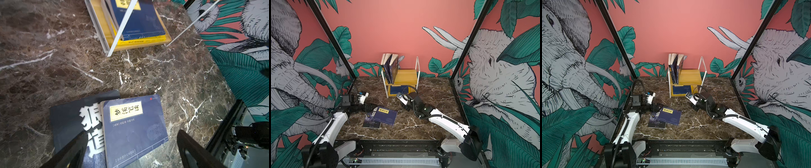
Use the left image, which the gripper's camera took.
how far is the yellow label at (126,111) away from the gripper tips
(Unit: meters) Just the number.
0.140
